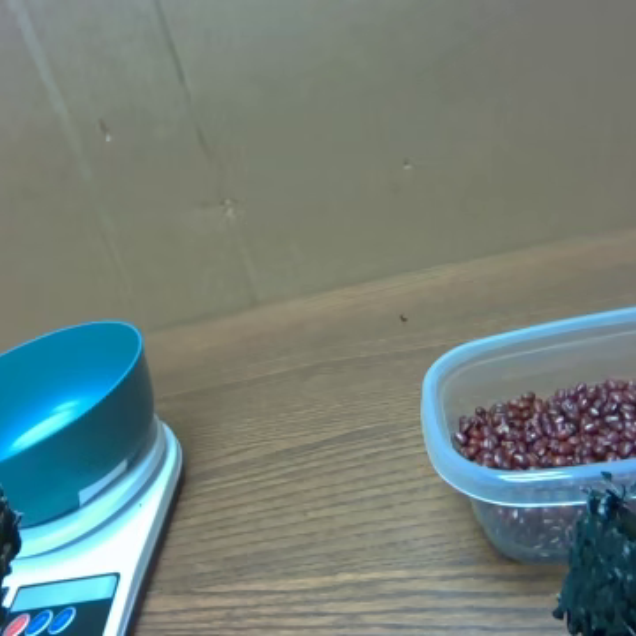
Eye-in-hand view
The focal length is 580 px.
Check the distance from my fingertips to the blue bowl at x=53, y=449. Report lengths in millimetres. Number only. 265
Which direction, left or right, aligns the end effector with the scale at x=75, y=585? left
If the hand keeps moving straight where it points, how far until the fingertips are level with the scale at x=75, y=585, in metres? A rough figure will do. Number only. 0.16
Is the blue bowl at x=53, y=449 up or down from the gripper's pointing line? down
